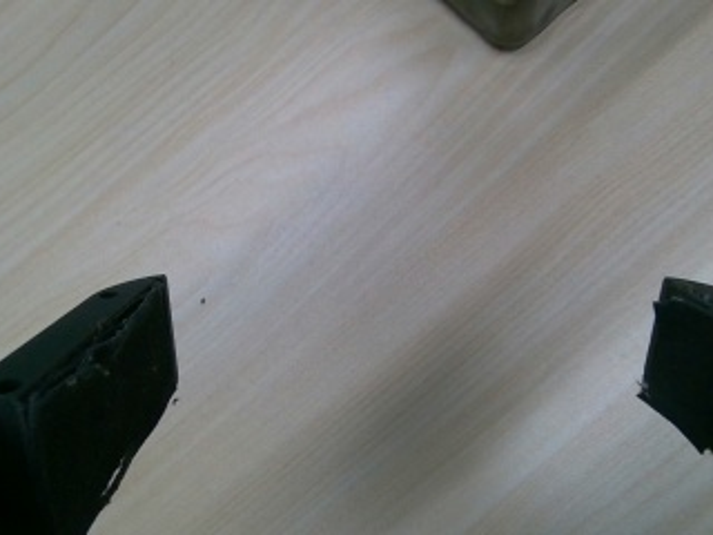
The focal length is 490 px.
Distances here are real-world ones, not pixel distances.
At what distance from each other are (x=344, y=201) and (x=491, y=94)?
69mm

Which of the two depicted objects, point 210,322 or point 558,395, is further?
point 210,322

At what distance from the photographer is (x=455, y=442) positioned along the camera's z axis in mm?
161

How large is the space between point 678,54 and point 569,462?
14.7cm

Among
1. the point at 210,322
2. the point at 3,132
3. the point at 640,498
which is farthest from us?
the point at 3,132

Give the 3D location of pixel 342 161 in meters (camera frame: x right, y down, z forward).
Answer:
(-0.005, -0.041, 0.187)

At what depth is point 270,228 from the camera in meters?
0.187

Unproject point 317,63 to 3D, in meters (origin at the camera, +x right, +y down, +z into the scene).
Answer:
(-0.016, -0.083, 0.197)

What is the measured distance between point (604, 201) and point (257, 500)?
0.160 m

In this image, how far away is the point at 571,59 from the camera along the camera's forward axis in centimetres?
17.8

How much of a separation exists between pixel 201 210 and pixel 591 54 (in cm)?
16.0

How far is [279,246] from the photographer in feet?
0.608

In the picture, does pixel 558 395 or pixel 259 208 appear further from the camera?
pixel 259 208

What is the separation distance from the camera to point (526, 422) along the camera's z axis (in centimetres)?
15.8

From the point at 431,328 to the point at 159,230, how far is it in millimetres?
115

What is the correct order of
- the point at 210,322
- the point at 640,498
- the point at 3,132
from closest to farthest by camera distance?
the point at 640,498
the point at 210,322
the point at 3,132

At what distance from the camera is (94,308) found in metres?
0.077

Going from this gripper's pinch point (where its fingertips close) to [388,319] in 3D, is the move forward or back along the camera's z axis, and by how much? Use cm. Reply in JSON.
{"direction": "forward", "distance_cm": 5.9}

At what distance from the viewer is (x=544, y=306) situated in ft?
0.537

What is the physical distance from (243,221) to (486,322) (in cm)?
9.9

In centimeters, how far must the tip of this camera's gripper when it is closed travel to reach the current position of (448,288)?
6.1

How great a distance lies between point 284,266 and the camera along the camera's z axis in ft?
0.602

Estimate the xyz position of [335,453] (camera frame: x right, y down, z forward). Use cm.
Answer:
(-0.7, 6.4, 16.7)

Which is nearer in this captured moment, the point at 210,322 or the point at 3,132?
the point at 210,322

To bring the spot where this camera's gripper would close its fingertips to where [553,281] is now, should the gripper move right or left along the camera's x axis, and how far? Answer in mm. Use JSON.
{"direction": "right", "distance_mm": 56}

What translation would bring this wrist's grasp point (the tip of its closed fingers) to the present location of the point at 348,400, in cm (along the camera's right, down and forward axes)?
(-1.4, 3.9, 5.7)

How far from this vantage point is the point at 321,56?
197mm
